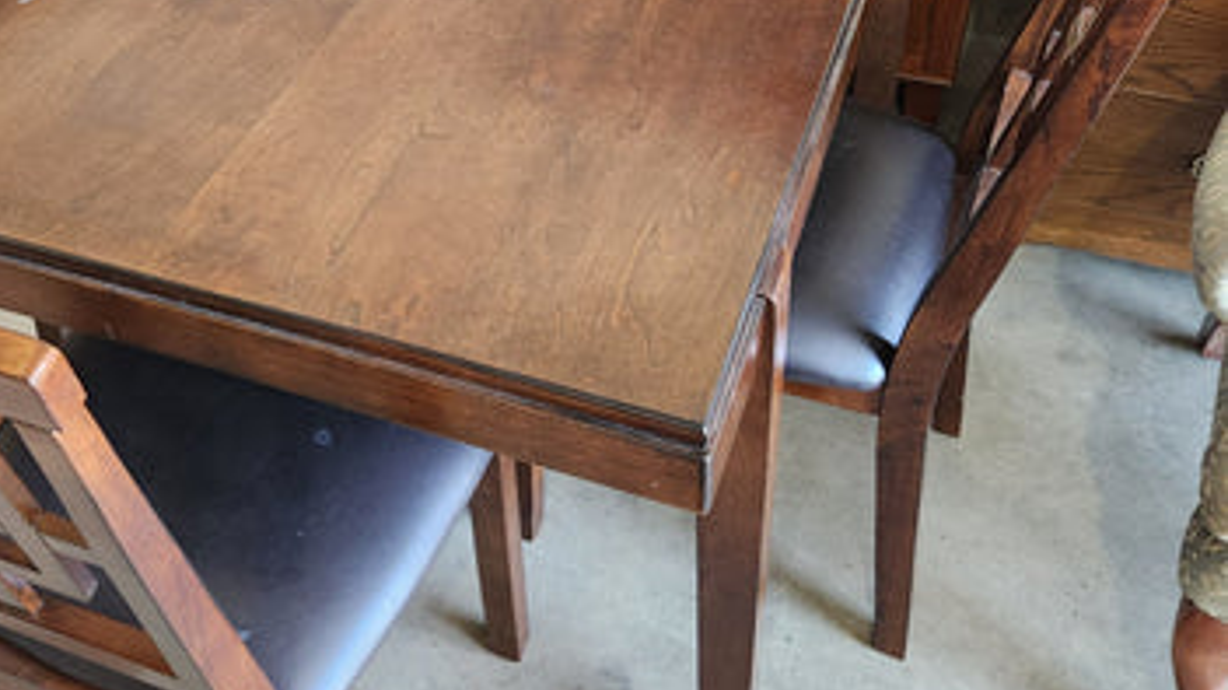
Tell me how far into the scene pixel column 1033, row 663 sits, measured from the camera. In feet, please. A rough figure will do.
6 ft
How far does the camera sit from the dark wood dining table, in feet? A rough figure will do.
5 ft
From the dark wood dining table at column 411, row 78, how far is pixel column 1033, row 663, in feet? A rough figure will do.
3 ft
Pixel column 190, row 5 from pixel column 834, row 635, distance, in feet? A rough figure will do.
3 ft
How far does the dark vinyl seat cushion at column 278, row 513 lie from the point of view of this shot, in feet? A rough figure will do.
5 ft
For this image, determine the depth of pixel column 834, row 635. In feet, please. A rough figure will do.
7 ft
Compute the norm of the vector from pixel column 1142, row 688 to the dark vinyl seat cushion at column 278, row 513. In feet, please. A rough figure will do.
3 ft
Range to pixel column 1142, row 688, in feet? A rough figure will do.
6 ft
